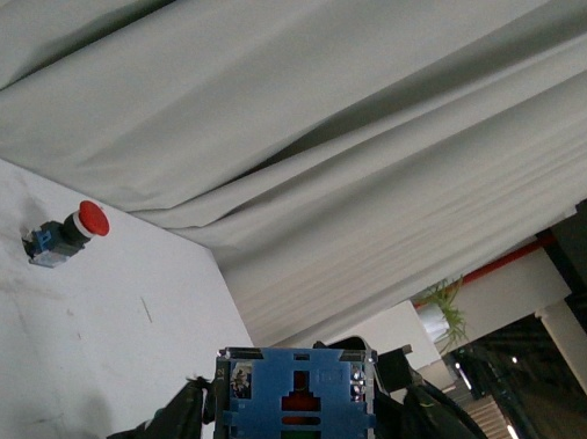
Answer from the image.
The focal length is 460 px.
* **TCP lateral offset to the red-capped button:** Left 16 cm
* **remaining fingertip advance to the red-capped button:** 34 cm
